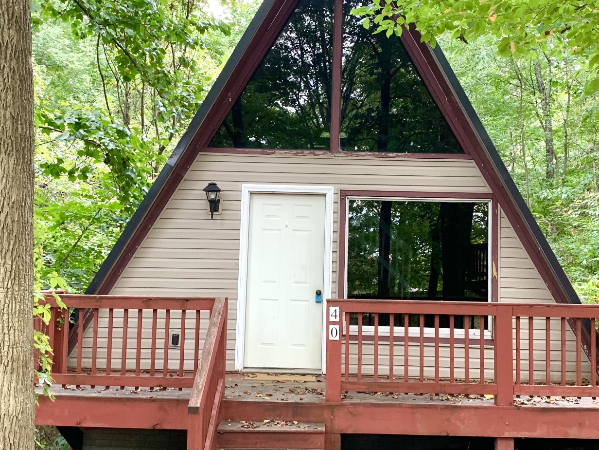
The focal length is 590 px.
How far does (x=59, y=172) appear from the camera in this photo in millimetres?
8956

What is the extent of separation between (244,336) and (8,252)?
3.57 meters

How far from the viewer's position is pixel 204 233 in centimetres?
682

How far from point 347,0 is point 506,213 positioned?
310 cm

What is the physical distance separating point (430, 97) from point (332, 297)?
2560mm

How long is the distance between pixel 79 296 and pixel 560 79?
49.8 ft

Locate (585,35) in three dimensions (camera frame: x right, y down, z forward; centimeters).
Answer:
(245, -162, 500)

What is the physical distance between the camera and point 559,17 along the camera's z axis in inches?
192

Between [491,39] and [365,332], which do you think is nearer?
[365,332]

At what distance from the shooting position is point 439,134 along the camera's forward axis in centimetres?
675

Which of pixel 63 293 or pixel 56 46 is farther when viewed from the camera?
pixel 56 46

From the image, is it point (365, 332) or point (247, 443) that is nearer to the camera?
point (247, 443)

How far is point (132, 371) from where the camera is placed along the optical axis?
618 cm

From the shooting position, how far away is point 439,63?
6.52 metres

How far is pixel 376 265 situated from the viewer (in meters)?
6.72

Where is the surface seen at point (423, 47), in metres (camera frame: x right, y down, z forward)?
(1.41, -2.01, 6.65)

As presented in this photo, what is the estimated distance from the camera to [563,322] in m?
5.48

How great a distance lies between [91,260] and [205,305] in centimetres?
653

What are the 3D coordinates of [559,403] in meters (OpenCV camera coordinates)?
(2.45, 1.69, 5.49)

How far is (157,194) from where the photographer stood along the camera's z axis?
6654mm

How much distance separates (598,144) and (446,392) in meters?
13.6

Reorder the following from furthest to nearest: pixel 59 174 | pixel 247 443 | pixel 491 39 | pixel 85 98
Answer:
1. pixel 85 98
2. pixel 491 39
3. pixel 59 174
4. pixel 247 443

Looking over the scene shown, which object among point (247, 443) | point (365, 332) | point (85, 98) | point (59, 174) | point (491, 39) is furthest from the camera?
point (85, 98)
